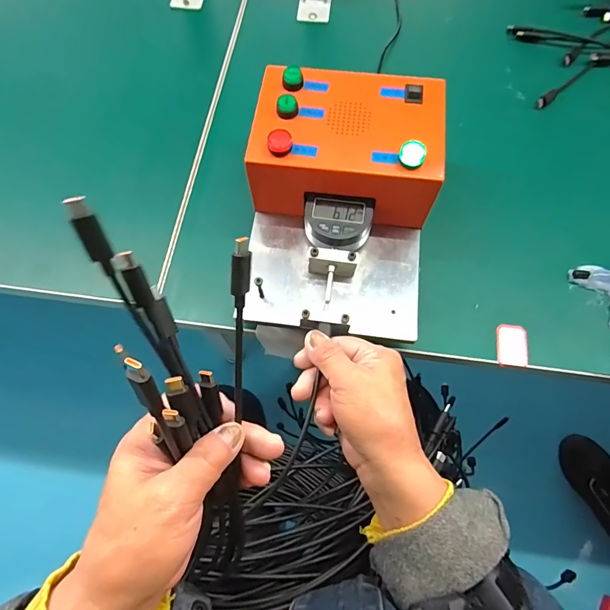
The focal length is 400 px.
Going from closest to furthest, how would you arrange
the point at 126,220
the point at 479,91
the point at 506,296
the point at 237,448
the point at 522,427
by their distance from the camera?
the point at 237,448 < the point at 506,296 < the point at 479,91 < the point at 522,427 < the point at 126,220

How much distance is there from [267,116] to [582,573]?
127.0 cm

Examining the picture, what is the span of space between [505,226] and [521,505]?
96.1 cm

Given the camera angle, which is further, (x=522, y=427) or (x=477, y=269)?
(x=522, y=427)

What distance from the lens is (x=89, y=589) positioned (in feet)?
0.597

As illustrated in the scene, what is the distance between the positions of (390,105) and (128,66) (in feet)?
2.818

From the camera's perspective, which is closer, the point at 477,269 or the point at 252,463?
the point at 252,463

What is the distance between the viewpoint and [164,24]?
828 millimetres

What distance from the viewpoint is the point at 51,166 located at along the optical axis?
1.057 meters

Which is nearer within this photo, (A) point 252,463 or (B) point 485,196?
(A) point 252,463

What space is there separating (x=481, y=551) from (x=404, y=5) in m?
0.585

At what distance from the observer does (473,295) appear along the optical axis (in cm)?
40.2

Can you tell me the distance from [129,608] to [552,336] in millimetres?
364

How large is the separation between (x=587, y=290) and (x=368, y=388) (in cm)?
24.4

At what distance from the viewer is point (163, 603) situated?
9.33 inches

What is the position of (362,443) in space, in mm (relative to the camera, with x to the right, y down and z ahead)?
(37, 88, 253)

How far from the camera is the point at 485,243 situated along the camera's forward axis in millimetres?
405

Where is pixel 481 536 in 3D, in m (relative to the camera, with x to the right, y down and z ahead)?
(0.104, 0.137, 0.236)

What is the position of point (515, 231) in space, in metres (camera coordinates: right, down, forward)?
(0.208, -0.073, 0.393)

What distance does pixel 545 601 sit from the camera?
0.248 meters

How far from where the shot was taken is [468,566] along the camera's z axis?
23.1 centimetres

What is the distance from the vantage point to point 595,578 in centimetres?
96.0

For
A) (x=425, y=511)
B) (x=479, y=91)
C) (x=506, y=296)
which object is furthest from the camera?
(x=479, y=91)
